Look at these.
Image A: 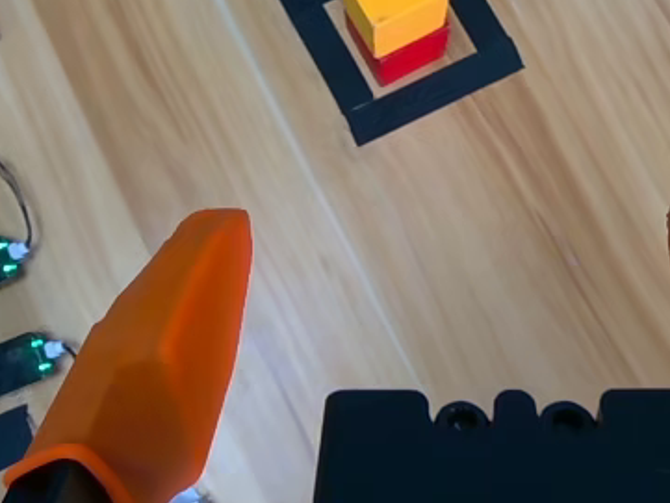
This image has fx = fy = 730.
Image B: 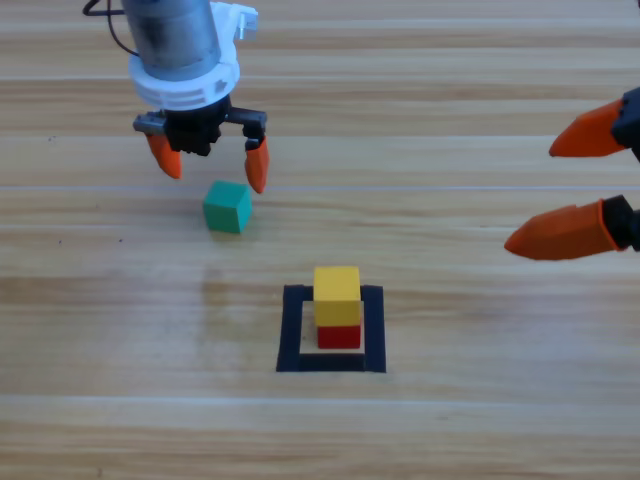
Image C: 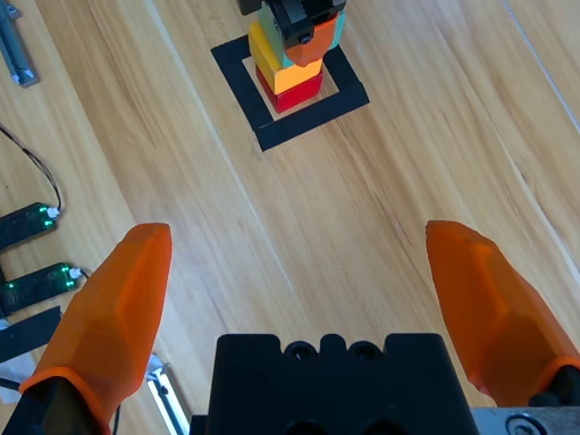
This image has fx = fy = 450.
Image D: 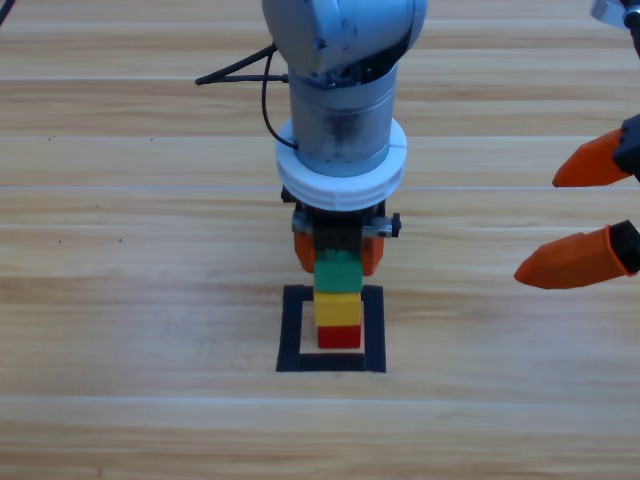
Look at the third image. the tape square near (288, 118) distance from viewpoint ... 38 cm.
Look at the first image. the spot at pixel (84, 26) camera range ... 40 cm.
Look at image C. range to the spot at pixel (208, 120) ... 37 cm.
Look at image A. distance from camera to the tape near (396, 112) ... 39 cm.
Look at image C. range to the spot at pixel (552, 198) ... 38 cm.
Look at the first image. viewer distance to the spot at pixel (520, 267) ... 37 cm.
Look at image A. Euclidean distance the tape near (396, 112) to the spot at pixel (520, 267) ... 11 cm.
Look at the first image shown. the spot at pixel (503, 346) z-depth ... 37 cm.
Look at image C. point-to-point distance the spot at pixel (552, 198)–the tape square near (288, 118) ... 23 cm.
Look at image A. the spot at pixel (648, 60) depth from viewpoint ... 38 cm.
